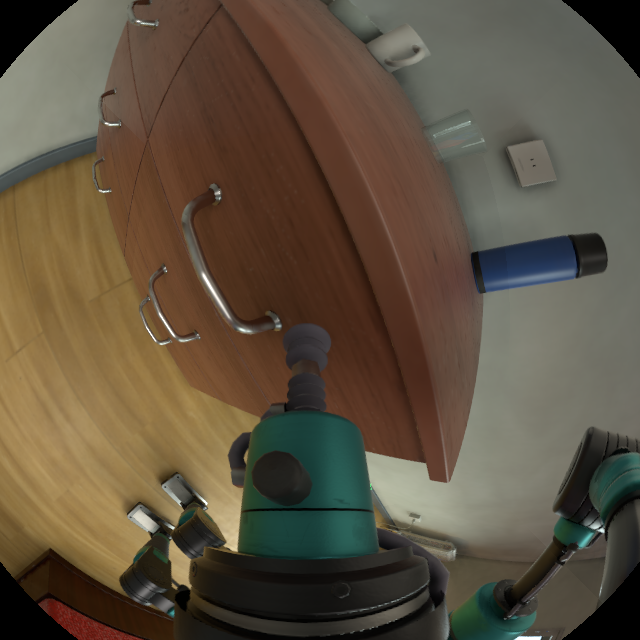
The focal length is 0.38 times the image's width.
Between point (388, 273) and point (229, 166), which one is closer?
point (388, 273)

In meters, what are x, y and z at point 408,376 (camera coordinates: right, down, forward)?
(0.055, 0.035, 0.141)

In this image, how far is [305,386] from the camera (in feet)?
0.299

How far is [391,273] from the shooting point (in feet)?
0.380

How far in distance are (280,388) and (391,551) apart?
0.256 m

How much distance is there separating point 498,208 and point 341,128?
488 millimetres

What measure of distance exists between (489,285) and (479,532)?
1893 millimetres

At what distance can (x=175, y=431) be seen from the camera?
0.688 meters

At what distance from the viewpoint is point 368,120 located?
118mm

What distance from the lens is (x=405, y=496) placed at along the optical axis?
47.13 inches

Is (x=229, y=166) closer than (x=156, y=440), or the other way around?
(x=229, y=166)

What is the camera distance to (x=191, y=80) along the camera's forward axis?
0.124m

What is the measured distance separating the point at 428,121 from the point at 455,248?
0.377 m

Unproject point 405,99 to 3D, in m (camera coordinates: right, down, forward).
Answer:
(0.156, -0.402, 0.290)

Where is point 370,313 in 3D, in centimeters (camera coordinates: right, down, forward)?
(3.2, -0.4, 15.0)

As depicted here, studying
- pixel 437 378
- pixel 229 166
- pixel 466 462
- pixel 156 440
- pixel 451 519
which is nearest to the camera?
pixel 437 378

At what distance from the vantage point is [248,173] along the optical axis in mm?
150

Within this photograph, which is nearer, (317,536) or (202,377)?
(317,536)

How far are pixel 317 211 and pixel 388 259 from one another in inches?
2.17

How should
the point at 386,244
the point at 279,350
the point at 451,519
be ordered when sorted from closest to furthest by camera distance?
the point at 386,244
the point at 279,350
the point at 451,519

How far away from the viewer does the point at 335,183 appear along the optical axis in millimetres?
108

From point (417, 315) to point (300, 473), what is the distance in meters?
0.100

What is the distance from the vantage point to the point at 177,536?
30.0 centimetres
